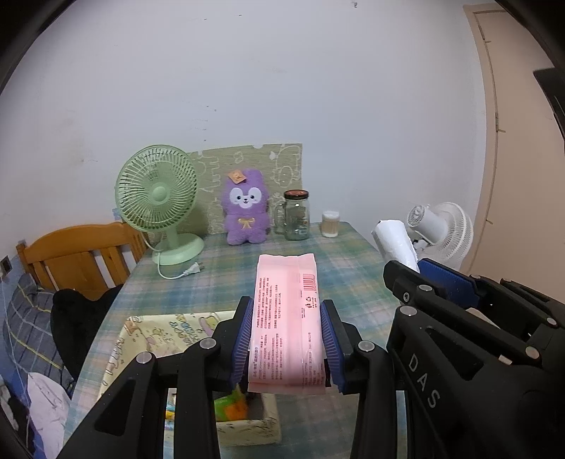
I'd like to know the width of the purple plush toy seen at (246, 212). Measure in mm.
132 mm
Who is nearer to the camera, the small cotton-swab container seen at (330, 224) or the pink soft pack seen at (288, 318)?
The pink soft pack, it seems.
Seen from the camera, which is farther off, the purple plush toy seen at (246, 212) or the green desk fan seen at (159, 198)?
The purple plush toy is farther.
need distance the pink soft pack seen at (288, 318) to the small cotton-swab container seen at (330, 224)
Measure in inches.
About 22.1 in.
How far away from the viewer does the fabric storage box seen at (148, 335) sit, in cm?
25.5 cm.
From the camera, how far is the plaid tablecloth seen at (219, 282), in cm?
47.9 cm or so.
